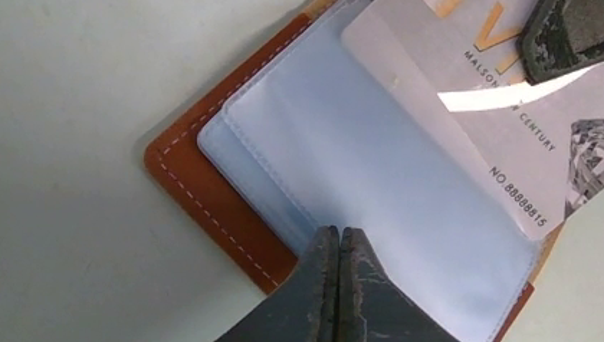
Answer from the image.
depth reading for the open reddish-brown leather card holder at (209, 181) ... 5.8 inches
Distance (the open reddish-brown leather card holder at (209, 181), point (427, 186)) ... 2.3 inches
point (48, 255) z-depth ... 5.2 inches
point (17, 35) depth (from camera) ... 5.3 inches
